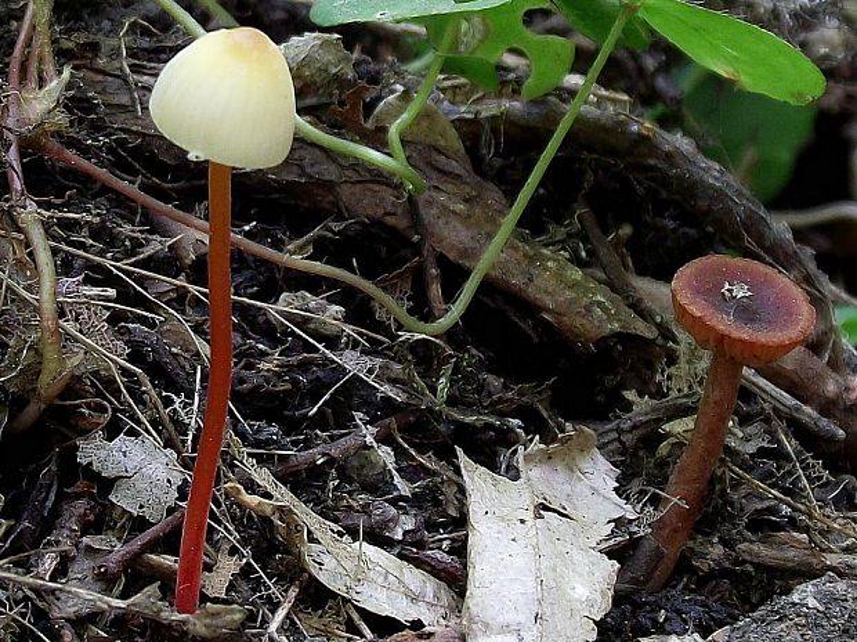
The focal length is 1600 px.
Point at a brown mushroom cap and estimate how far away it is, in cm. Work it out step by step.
Position in the image: (741, 309)
Endpoints: (672, 284), (809, 332)
Span in pixels = √((809 − 672)² + (332 − 284)²) = 145 px
True span ≈ 2.1 cm
Depth = focal length × true span ÷ span in pixels = 1600 × 2.1 ÷ 145 = 23.2 cm
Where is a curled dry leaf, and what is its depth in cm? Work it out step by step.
Position in the image: (351, 559)
Endpoints: (227, 484), (448, 620)
Span in pixels = √((448 − 227)² + (620 − 484)²) = 259 px
True span ≈ 3.8 cm
Depth = focal length × true span ÷ span in pixels = 1600 × 3.8 ÷ 259 = 23.5 cm
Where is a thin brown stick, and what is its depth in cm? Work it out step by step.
Position in the image: (137, 547)
Endpoints: (98, 576), (183, 514)
Span in pixels = √((183 − 98)² + (576 − 514)²) = 105 px
True span ≈ 1.5 cm
Depth = focal length × true span ÷ span in pixels = 1600 × 1.5 ÷ 105 = 22.9 cm
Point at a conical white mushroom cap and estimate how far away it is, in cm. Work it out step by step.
Position in the image: (227, 100)
Endpoints: (163, 69), (293, 130)
Span in pixels = √((293 − 163)² + (130 − 69)²) = 144 px
True span ≈ 1.7 cm
Depth = focal length × true span ÷ span in pixels = 1600 × 1.7 ÷ 144 = 18.9 cm
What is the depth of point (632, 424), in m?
0.274
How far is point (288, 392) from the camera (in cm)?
26.2
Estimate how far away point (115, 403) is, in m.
0.246
